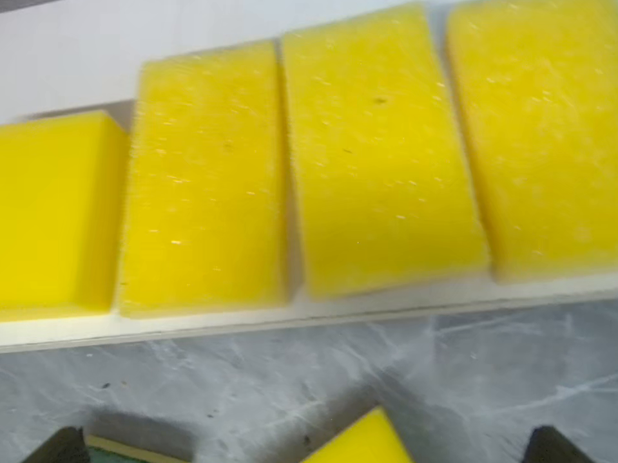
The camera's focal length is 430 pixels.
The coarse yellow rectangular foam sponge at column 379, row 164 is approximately 6.7 cm in width.
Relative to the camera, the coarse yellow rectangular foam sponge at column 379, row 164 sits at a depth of 17.2 cm.
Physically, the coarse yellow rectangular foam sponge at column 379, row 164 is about 11.2 cm in length.
